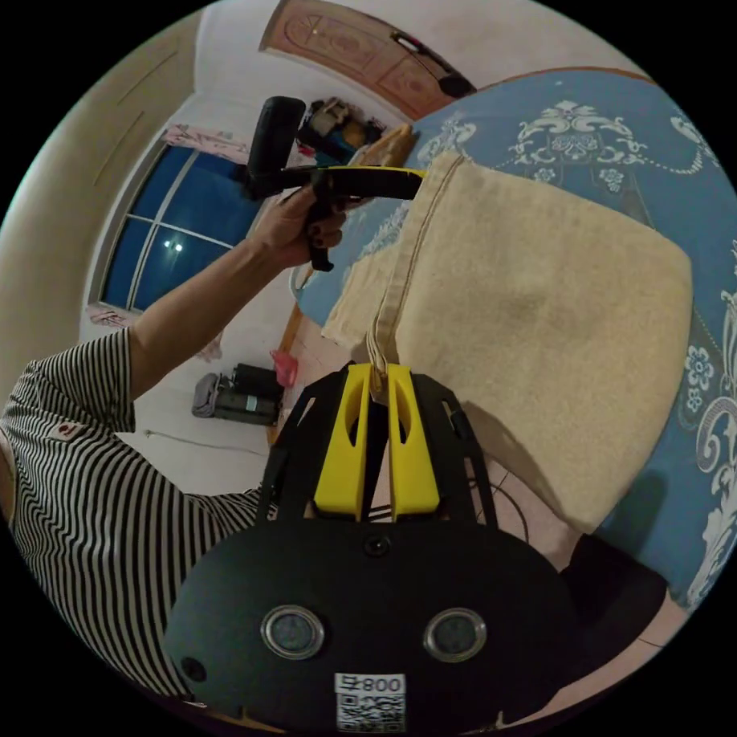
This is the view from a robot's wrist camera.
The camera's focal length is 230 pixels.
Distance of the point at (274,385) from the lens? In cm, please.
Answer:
That's 303 centimetres.
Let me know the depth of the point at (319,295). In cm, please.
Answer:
Its depth is about 87 centimetres.
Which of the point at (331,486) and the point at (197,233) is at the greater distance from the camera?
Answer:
That would be the point at (197,233).
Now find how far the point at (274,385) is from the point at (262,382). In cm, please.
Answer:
About 17 centimetres.
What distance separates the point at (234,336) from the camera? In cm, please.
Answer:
It's roughly 295 centimetres from the lens.
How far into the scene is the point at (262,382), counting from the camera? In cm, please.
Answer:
About 295 centimetres from the camera.
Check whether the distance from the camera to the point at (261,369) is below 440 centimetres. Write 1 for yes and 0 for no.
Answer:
1
